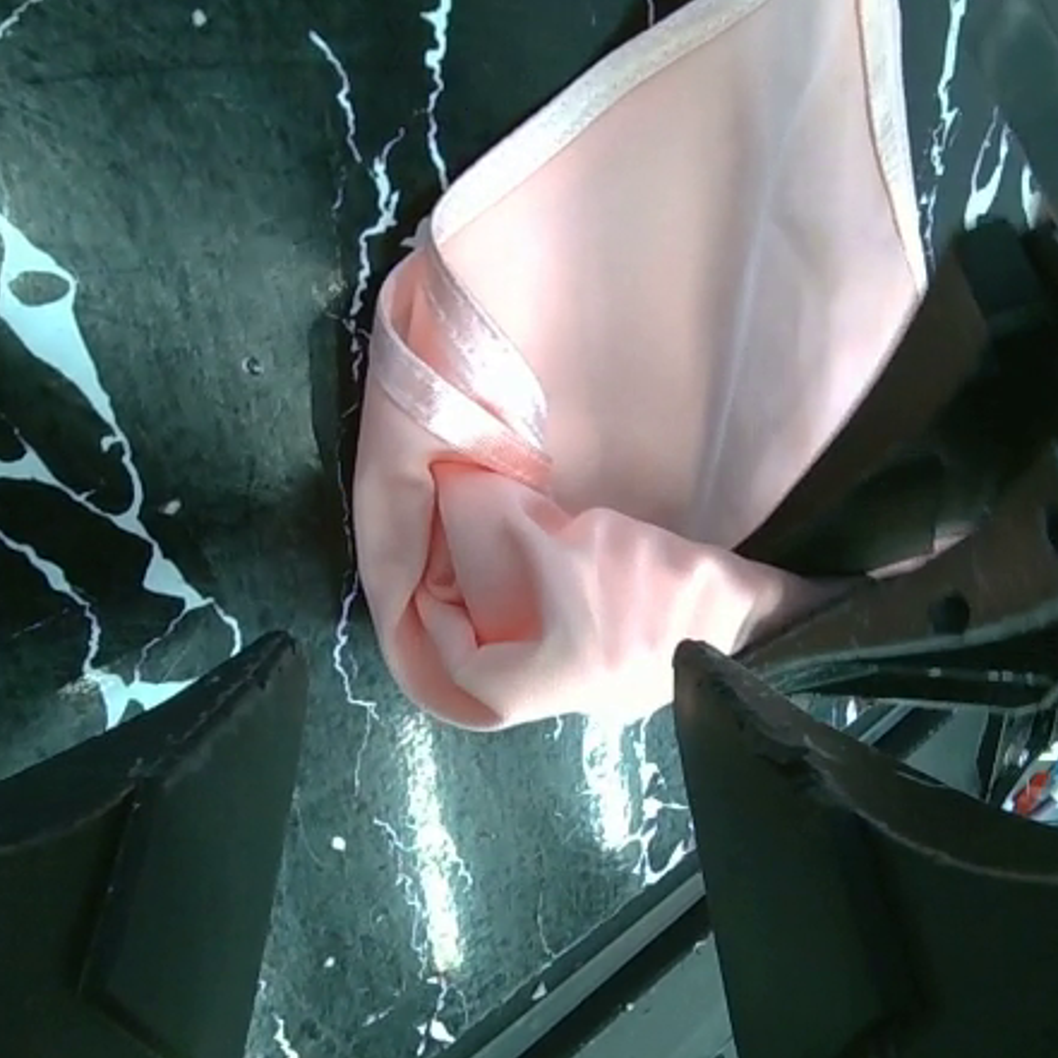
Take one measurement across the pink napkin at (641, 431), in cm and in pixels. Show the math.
Physical size: about 12.7 cm
Edges: (611, 57), (664, 700)
Size in pixels = sqrt((664 - 611)^2 + (700 - 57)^2) = 645 px
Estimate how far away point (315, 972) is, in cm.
19.9
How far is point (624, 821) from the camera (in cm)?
26.4
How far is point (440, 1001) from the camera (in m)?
0.232
